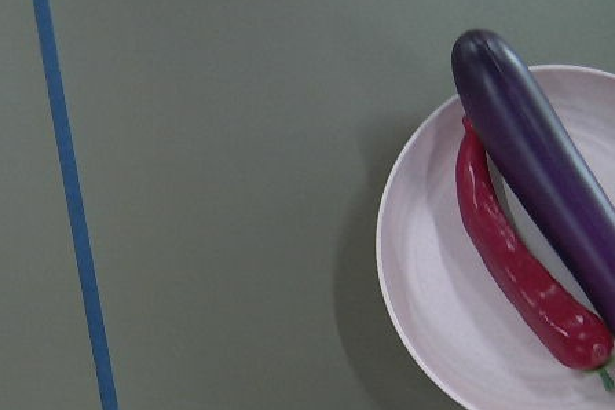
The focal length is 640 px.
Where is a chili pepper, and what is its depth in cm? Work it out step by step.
Pixel: (574, 335)
Edges: (456, 162), (608, 390)
Size in pixels = sqrt((608 - 456)**2 + (390 - 162)**2) = 274 px
Real size ~ 16.5 cm
Distance = focal length * real size / size in pixels = 640 * 16.5 / 274 = 38.5 cm
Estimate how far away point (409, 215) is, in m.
0.40
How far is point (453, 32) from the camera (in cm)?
41.9
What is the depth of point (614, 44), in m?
0.42
